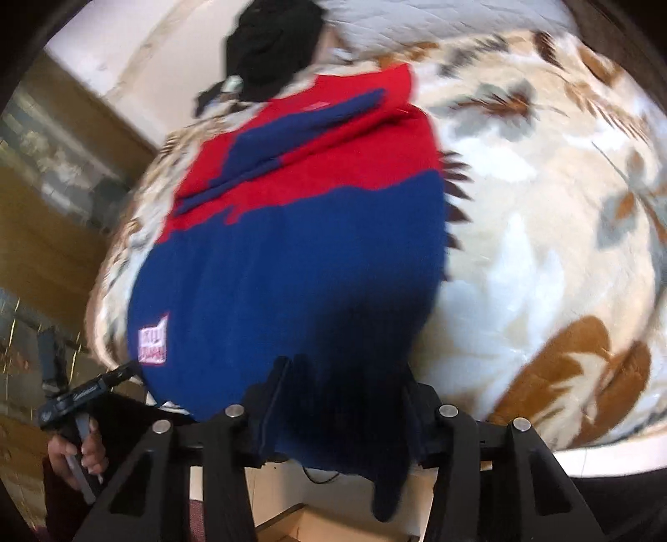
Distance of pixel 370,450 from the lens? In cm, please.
About 9.9 cm from the camera.

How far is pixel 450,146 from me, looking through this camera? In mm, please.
Somewhere near 163 mm.

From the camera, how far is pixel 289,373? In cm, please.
Approximately 10.8 cm.

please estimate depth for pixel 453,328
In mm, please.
It's roughly 113 mm from the lens.

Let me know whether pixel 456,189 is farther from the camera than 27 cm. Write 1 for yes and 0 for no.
0

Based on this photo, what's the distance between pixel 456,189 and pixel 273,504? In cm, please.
~76.7 cm

